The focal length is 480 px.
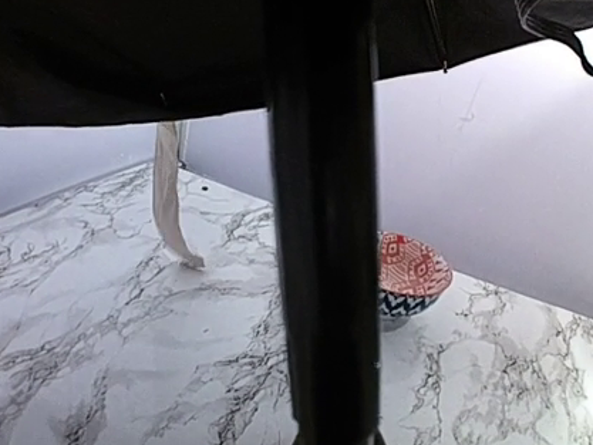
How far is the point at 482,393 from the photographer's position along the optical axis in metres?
0.383

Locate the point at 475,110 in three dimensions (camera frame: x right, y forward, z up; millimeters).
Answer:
(225, 563, 141)

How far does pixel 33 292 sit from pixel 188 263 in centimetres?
16.4

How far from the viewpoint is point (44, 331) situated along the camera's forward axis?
0.364 metres

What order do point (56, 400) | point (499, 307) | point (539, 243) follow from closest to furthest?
point (56, 400) < point (499, 307) < point (539, 243)

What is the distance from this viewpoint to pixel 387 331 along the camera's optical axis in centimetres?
44.7

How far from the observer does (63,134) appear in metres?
0.589

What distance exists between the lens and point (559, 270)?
58.3 cm

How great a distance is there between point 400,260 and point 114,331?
0.298m

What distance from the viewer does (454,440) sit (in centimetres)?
33.2

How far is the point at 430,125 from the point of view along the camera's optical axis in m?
0.597

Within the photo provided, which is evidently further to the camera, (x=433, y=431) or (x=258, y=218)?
(x=258, y=218)

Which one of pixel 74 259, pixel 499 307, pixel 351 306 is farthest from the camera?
pixel 499 307

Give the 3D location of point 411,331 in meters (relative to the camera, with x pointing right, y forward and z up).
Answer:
(0.111, 0.453, -0.108)

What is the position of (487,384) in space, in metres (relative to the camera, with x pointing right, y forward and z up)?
(0.169, 0.393, -0.149)

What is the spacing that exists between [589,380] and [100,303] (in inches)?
18.89

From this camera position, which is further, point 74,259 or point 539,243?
point 539,243

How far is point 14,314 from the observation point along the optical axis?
14.62 inches

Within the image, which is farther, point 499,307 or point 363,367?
point 499,307

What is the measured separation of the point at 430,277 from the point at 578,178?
0.250 m

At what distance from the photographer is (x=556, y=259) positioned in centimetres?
57.9

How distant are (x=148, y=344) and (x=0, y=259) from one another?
20.1 centimetres

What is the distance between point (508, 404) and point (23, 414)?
38.6 centimetres
